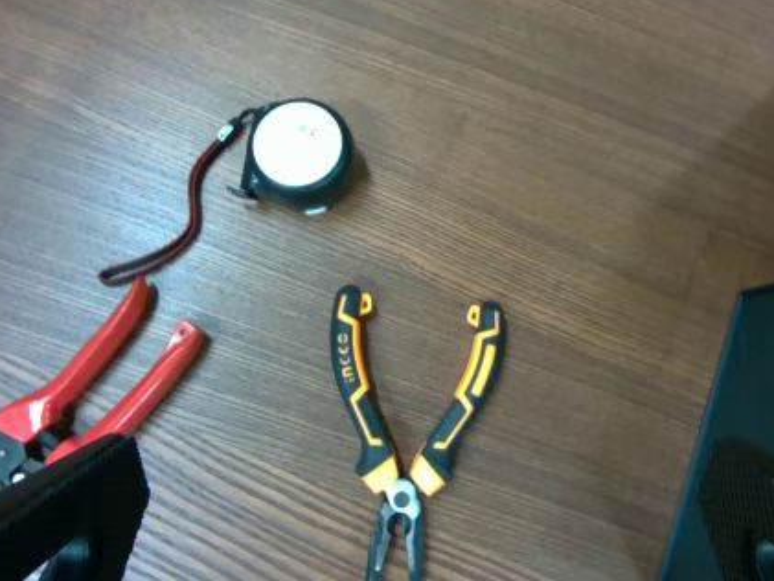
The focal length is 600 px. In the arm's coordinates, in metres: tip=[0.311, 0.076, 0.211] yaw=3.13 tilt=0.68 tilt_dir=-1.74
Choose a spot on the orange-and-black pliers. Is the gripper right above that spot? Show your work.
Orange-and-black pliers: pixel (379, 469)
Going straight down, the gripper lands at: (369, 409)
Offset right in the image ~ 0.005 m
Offset up in the image ~ -0.029 m
Image right, in the arm's axes = (cos(yaw), sin(yaw)) = (cos(3.13), sin(3.13)) = (-1.000, 0.012)
Image up, in the arm's axes = (-sin(yaw), cos(yaw)) = (-0.012, -1.000)
Move = offset right * image right + offset up * image up = 0.005 * (-1.000, 0.012) + (-0.029) * (-0.012, -1.000) = (-0.005, 0.029) m
Goal = tip + move = (0.311, 0.076) + (-0.005, 0.029) = (0.306, 0.105) m
Distance to move = sqrt((-0.005)**2 + 0.029**2) = 0.029 m
Lined up (within 0.02 m)? 0.029 >= 0.02, so no
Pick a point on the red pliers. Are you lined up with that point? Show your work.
Red pliers: pixel (32, 440)
Going straight down, the gripper lands at: (369, 409)
Offset right in the image ~ -0.157 m
Offset up in the image ~ -0.017 m
Image right, in the arm's axes = (cos(yaw), sin(yaw)) = (cos(3.13), sin(3.13)) = (-1.000, 0.012)
Image up, in the arm's axes = (-sin(yaw), cos(yaw)) = (-0.012, -1.000)
Move = offset right * image right + offset up * image up = -0.157 * (-1.000, 0.012) + (-0.017) * (-0.012, -1.000) = (0.157, 0.015) m
Goal = tip + move = (0.311, 0.076) + (0.157, 0.015) = (0.468, 0.091) m
Distance to move = sqrt(0.157**2 + 0.015**2) = 0.158 m
Lined up (within 0.02 m)? 0.158 >= 0.02, so no
